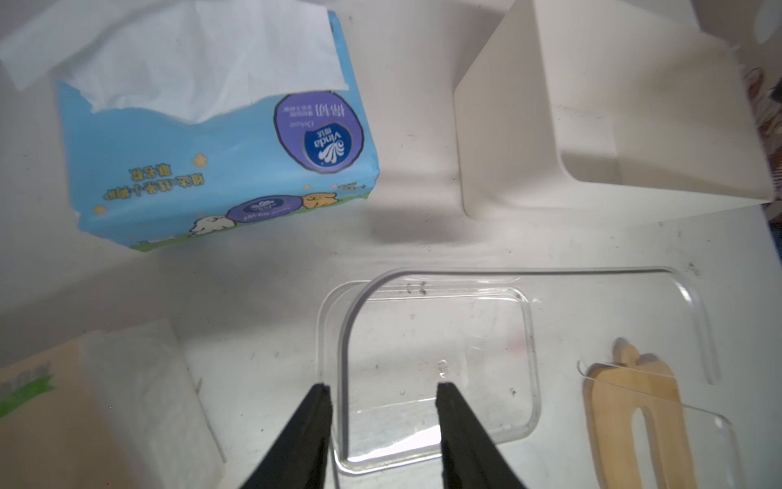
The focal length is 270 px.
To line the gripper up with the blue pack seen at (x=220, y=170), it should move 75 millimetres left and 58 millimetres up.
In tool coordinates, the vertical delta from the gripper's pointing axis to the white sheet seen at (x=190, y=56) is 101 millimetres up.
Seen from the wrist camera, the white sheet seen at (x=190, y=56) is offset from the fingertips by 89 millimetres left.
The depth of the blue pack seen at (x=220, y=170) is 125 millimetres.
The distance between the lens and the white sheet seen at (x=190, y=56) is 125 millimetres.
